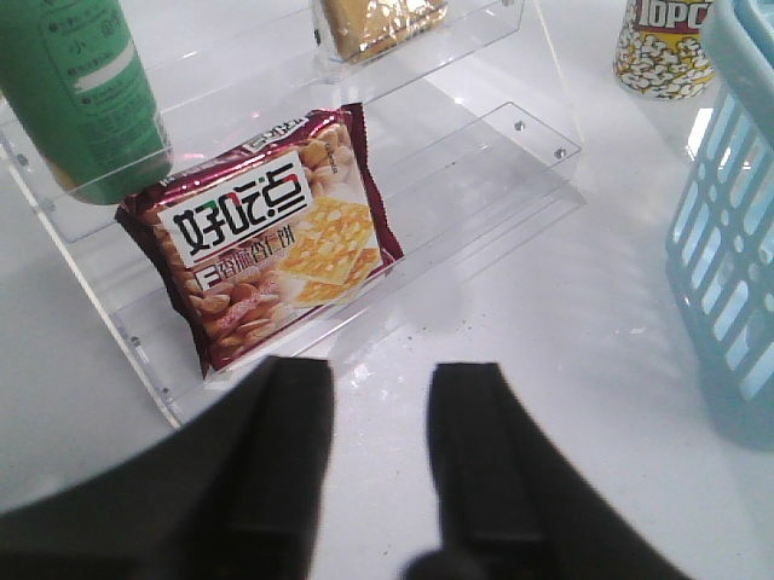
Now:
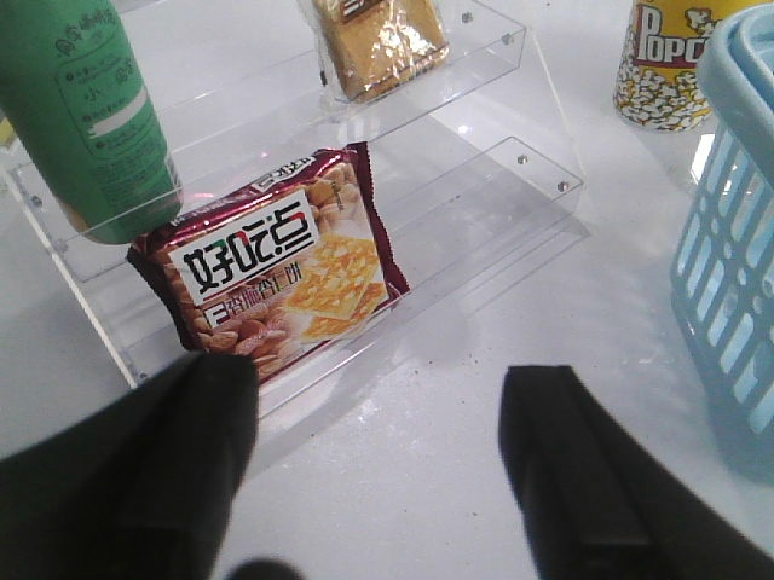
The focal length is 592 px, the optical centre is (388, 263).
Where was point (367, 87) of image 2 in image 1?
[362, 47]
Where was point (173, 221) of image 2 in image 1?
[163, 181]
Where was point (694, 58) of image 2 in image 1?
[697, 24]
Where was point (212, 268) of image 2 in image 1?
[203, 230]
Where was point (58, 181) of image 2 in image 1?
[44, 138]
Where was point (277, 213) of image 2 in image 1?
[269, 174]
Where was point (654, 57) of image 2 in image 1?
[656, 22]
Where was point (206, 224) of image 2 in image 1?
[196, 184]
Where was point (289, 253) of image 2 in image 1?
[282, 215]
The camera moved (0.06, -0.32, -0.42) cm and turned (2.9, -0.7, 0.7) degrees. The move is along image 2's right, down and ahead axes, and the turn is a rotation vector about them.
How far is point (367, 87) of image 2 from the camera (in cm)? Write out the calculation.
Match in image 1: (362, 47)
Lens distortion: small
Corrected for the turn = (362, 47) rotated by (-2.9, 0.7, -0.7) degrees = (367, 81)
Parallax in y = 81 - 87 = -6 px, too small to triangulate
Estimated depth ≈ 38.9 cm
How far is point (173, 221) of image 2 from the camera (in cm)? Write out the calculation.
Match in image 1: (163, 181)
Lens distortion: small
Corrected for the turn = (163, 181) rotated by (-2.9, 0.7, -0.7) degrees = (172, 214)
Parallax in y = 214 - 221 = -7 px, too small to triangulate
Estimated depth ≈ 31.6 cm
